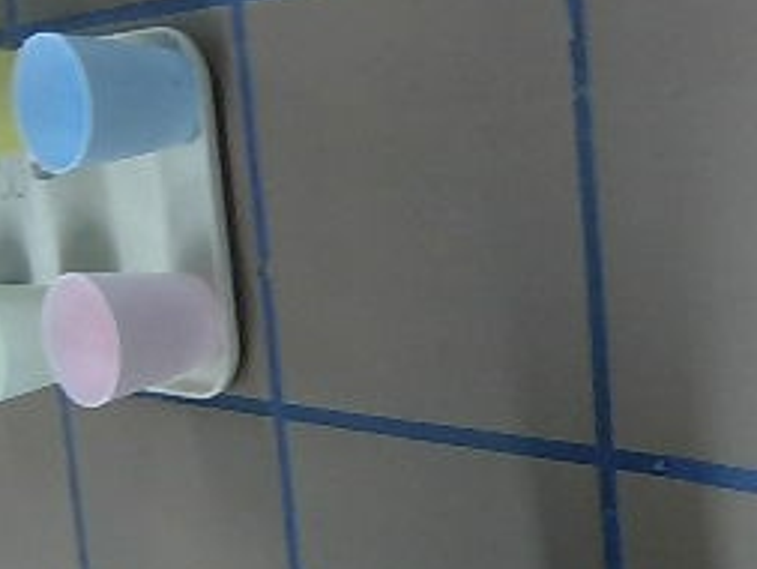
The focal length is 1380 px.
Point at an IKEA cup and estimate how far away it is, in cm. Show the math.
Location: (97, 97)
Endpoints: (16, 103), (198, 103)
Span in the image = 198 - 16 = 182 px
Actual span: about 10.1 cm
Depth = focal length * actual span / span in the image = 1380 * 10.1 / 182 = 76.6 cm
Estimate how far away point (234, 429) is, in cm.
84.5
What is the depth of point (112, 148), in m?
0.77
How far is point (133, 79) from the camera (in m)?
0.76
